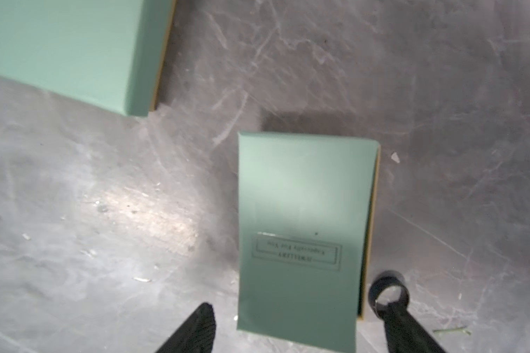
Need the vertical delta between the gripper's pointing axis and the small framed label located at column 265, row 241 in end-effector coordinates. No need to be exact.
Roughly 0.03 m up.
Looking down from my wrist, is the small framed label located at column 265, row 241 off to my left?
Yes
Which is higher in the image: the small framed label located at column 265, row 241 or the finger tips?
The small framed label located at column 265, row 241 is higher in the image.
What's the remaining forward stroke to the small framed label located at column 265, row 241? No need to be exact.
About 0.01 m.
